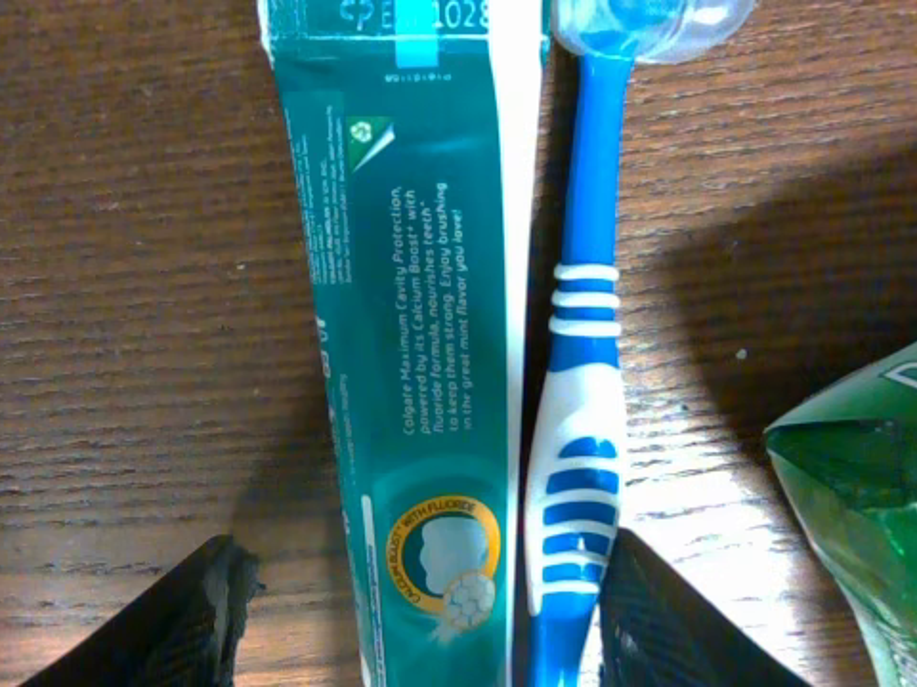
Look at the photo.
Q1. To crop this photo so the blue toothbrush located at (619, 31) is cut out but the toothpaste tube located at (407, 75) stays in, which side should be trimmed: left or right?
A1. right

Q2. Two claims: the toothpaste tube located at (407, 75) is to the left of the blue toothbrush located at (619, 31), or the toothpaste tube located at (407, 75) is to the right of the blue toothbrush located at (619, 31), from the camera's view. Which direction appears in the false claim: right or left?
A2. right

